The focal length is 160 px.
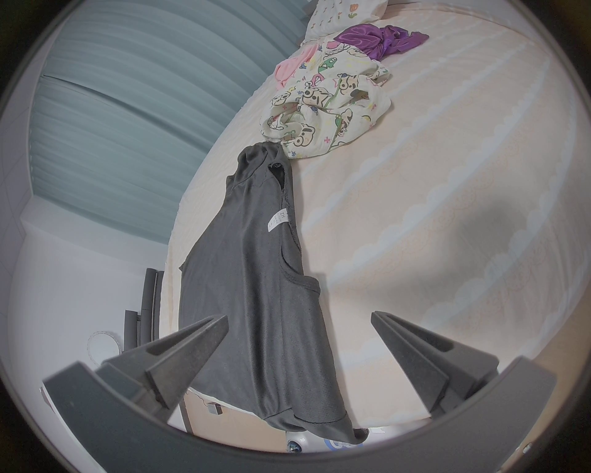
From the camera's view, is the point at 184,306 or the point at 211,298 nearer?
the point at 211,298

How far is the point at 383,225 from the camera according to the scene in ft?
0.45

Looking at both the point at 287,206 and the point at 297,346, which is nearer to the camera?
the point at 297,346

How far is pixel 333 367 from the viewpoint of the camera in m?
0.12

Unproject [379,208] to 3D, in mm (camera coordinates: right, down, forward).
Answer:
(82, -28, 142)

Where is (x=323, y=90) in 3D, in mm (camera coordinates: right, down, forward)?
(44, -228, 193)

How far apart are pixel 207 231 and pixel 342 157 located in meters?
0.41

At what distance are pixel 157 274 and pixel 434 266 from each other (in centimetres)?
275.5

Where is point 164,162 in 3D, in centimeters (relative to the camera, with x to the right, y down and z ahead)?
(-131.9, -75.4, 124.2)

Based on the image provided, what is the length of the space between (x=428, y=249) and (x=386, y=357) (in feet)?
0.31

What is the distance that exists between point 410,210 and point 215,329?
0.17 m

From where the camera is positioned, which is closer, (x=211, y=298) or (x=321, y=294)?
(x=321, y=294)

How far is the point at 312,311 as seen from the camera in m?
0.14

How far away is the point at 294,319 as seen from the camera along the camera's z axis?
15.1 centimetres

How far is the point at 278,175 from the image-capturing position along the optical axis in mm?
244

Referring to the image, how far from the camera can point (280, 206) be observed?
0.23 m

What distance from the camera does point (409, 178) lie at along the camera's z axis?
128mm

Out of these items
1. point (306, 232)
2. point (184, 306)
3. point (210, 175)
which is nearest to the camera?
point (306, 232)

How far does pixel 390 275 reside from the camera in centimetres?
12.0

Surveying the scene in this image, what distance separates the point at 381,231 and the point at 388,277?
0.04 metres

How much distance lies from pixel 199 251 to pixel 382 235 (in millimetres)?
484

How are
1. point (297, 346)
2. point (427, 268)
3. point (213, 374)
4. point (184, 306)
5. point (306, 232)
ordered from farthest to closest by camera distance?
1. point (184, 306)
2. point (213, 374)
3. point (306, 232)
4. point (297, 346)
5. point (427, 268)

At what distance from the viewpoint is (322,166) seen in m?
0.21
